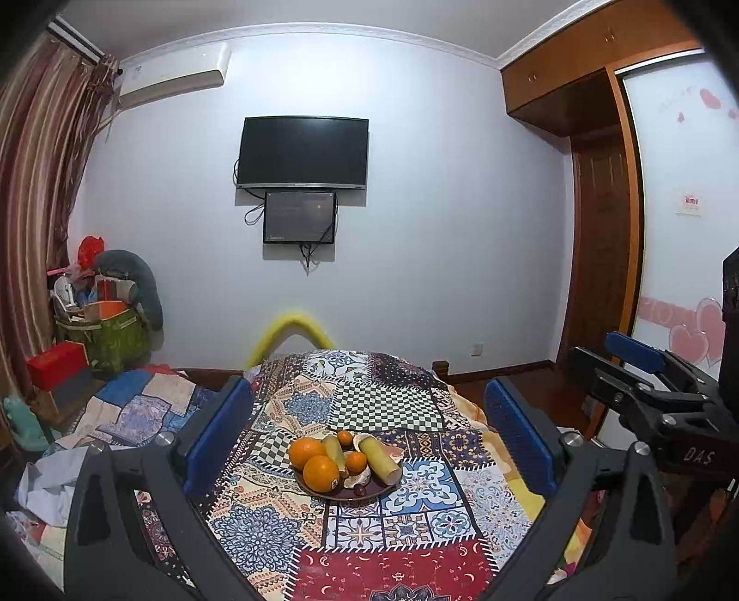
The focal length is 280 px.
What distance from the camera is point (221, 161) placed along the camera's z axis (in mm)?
1360

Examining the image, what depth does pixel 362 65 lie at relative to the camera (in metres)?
1.387

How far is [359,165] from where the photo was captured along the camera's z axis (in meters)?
1.461

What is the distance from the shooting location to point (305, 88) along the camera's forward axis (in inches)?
53.57

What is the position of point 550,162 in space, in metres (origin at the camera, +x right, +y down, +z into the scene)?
(1.470, -1.105, 1.785)

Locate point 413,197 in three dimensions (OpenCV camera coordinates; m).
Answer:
(0.259, -0.608, 1.631)

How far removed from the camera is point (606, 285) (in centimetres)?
154.2

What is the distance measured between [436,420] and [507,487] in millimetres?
258

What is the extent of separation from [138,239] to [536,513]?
6.947ft

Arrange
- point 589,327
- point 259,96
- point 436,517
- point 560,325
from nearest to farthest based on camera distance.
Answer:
point 436,517 → point 259,96 → point 589,327 → point 560,325

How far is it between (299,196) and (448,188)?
915 mm

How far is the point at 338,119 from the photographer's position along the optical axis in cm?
138.0

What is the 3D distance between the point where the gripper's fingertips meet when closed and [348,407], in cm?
59.1

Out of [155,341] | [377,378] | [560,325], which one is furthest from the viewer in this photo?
[560,325]

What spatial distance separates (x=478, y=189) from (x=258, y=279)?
1.503 m

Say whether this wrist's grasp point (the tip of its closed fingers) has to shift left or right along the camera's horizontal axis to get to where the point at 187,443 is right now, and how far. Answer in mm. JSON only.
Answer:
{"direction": "left", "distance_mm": 57}

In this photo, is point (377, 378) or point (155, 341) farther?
point (155, 341)

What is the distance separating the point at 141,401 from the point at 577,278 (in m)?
2.789

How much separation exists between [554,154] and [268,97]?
2205 millimetres

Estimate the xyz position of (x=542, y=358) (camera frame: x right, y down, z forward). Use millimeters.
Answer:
(1520, 529, 2141)

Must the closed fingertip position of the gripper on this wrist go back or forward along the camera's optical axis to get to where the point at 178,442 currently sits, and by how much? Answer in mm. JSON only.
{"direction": "back", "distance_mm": 66}

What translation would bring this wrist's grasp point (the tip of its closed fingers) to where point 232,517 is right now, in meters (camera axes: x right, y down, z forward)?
(-0.196, 0.275, 0.147)

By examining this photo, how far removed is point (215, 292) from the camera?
59.02 inches

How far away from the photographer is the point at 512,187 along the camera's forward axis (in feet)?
5.748

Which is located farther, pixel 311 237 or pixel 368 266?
pixel 368 266

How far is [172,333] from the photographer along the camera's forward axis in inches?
58.12

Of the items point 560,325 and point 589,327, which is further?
point 560,325
